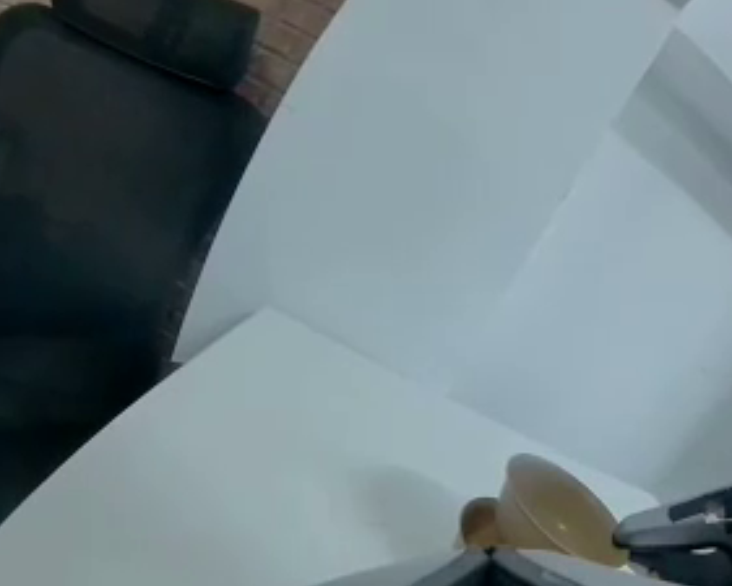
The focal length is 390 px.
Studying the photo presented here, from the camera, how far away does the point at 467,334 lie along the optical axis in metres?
0.565

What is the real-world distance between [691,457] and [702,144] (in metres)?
0.776

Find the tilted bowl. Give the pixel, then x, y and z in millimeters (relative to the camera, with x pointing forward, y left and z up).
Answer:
(553, 506), at (269, -149, -177)

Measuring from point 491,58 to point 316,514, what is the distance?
1.884 feet

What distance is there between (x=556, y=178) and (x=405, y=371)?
359mm

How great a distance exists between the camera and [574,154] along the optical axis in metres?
0.500

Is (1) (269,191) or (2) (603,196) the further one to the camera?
(2) (603,196)

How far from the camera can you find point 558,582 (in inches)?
2.53

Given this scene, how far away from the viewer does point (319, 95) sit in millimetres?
546

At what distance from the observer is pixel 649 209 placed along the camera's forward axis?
65.2 centimetres

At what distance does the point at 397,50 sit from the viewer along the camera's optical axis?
51.8 centimetres

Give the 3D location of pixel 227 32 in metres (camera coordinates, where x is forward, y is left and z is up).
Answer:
(0.619, 0.241, 0.423)

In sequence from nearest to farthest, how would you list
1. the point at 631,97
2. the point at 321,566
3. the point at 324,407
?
the point at 321,566
the point at 324,407
the point at 631,97

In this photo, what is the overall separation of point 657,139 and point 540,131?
353mm

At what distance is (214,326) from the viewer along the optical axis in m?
0.618

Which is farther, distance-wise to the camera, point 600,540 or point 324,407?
point 324,407

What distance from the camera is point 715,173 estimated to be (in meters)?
0.610

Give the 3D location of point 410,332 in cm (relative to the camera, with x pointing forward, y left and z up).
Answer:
(57.6, -6.3, -5.6)
